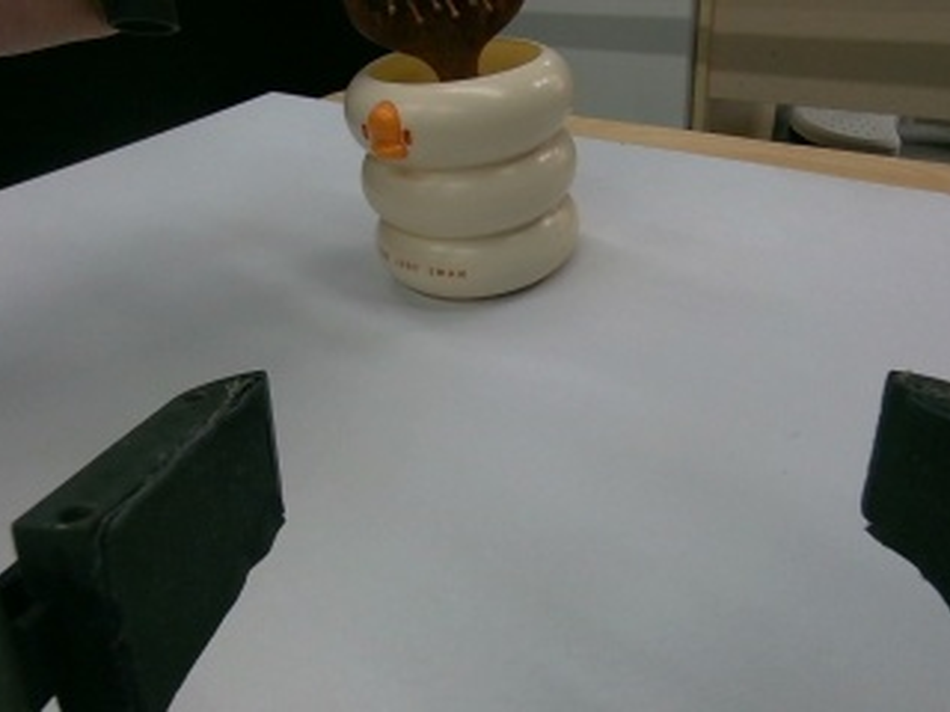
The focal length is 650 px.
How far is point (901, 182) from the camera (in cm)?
40.1
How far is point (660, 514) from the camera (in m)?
0.200
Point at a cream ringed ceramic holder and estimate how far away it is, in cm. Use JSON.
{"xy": [467, 170], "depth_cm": 26.9}
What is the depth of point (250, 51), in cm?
108.9
